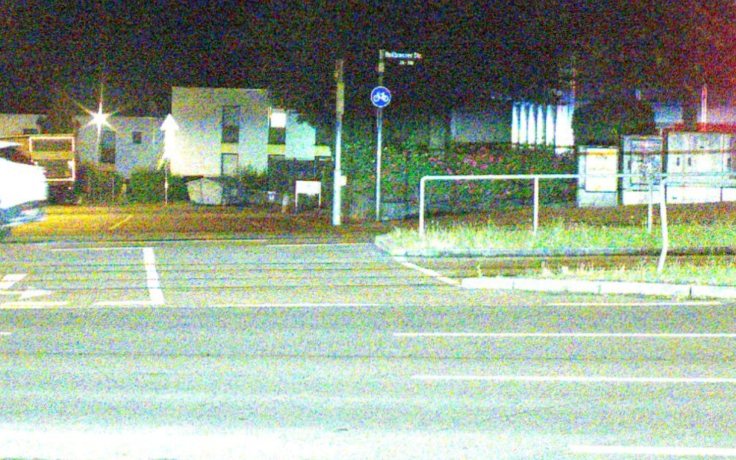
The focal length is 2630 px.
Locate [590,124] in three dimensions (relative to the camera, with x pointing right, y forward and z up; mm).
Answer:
(5373, 63469, 2532)

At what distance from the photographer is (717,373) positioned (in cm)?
1775

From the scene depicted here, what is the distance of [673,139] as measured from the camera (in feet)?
173

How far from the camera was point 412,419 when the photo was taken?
14885mm

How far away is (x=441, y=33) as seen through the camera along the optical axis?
5823cm

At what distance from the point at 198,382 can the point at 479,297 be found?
845 cm

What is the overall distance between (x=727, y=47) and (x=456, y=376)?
114ft

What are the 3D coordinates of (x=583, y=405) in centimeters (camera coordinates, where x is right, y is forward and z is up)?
(129, 1576, -104)

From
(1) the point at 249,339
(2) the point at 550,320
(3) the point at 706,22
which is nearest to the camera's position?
(1) the point at 249,339

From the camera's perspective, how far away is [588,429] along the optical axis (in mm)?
14470

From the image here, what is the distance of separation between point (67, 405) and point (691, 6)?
39306 mm

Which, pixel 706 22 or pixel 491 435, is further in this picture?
pixel 706 22

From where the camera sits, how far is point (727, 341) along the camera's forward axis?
20077 mm

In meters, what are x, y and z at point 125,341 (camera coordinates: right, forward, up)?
(-1.84, 19.84, -0.84)

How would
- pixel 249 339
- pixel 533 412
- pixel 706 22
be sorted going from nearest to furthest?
1. pixel 533 412
2. pixel 249 339
3. pixel 706 22

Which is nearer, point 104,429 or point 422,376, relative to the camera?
point 104,429

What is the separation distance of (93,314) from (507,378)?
611 cm

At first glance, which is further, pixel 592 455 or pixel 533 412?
pixel 533 412

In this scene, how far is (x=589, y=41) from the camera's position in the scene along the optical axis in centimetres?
6338

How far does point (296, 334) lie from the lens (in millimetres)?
20447

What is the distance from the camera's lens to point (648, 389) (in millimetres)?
16734

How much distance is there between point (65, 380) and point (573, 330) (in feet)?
18.0

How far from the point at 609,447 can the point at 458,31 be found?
44.6m
